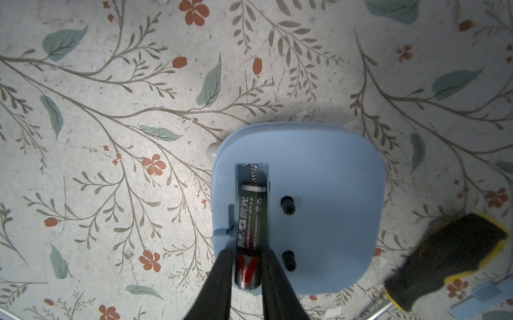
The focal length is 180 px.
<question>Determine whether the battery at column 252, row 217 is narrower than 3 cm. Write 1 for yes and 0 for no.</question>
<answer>1</answer>
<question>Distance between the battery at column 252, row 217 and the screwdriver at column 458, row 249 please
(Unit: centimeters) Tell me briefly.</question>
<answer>Estimated: 14.2 cm.</answer>
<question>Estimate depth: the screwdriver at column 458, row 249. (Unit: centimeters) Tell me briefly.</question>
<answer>11.8 cm or so.</answer>
